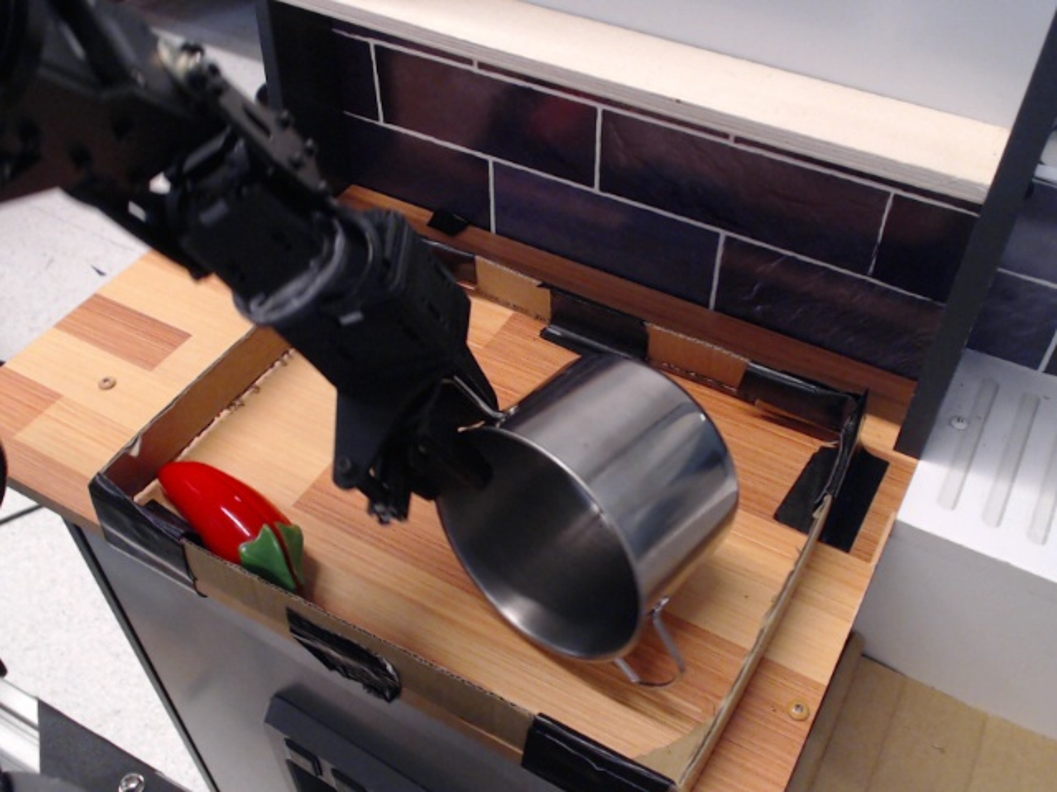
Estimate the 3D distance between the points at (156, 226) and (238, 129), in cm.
4.4
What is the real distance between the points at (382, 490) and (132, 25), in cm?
15.0
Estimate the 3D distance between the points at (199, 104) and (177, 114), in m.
0.016
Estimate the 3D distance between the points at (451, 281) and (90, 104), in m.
0.130
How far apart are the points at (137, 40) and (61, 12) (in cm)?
1.9
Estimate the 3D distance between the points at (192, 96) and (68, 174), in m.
0.036
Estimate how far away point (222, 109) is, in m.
0.250
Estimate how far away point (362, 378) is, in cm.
32.4
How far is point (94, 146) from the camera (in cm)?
22.6
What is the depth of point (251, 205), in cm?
27.1
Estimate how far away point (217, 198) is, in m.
0.270
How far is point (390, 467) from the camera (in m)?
0.324
